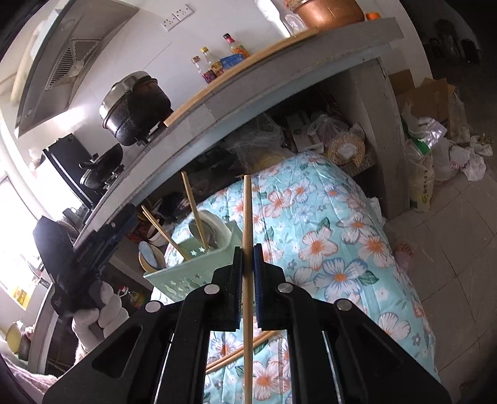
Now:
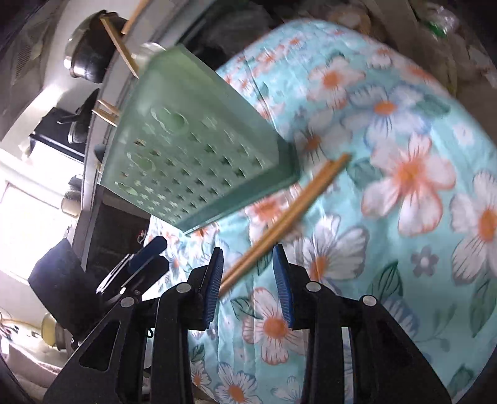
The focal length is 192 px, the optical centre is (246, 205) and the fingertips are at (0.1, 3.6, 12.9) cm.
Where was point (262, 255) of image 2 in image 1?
[258, 345]
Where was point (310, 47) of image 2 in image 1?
[310, 202]
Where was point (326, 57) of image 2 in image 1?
[318, 223]
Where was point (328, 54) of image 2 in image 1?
[320, 221]
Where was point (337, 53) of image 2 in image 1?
[326, 220]
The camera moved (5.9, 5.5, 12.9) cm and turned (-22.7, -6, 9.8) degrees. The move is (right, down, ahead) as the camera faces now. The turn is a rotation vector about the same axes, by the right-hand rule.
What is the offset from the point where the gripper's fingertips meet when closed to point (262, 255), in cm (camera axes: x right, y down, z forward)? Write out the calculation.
Same point in image 1: (258, 345)
Lens distortion: too large to triangulate
Depth: about 15.7 cm
Right of the camera = (x - centre x) * depth / focal length = (262 - 246) * 15.7 / 192 = 1.3 cm
Down from the camera = (y - centre y) * depth / focal length = (255 - 205) * 15.7 / 192 = 4.1 cm
From the fingertips = (right, down, depth) - fingertips = (1.3, 4.1, 15.7) - (0.1, 3.6, 12.9) = (1.2, 0.5, 2.8) cm
Is that point where the fingertips would close? no
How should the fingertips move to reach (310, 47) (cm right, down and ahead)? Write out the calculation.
Same point in image 1: (310, 202)
Lens distortion: too large to triangulate
Depth: about 18.1 cm
Right of the camera: about 8.7 cm
Down from the camera: about -21.3 cm
From the fingertips = (right, down, depth) - fingertips = (8.7, -21.3, 18.1) - (0.1, 3.6, 12.9) = (8.6, -24.9, 5.2) cm
Is that point where the fingertips would close? no
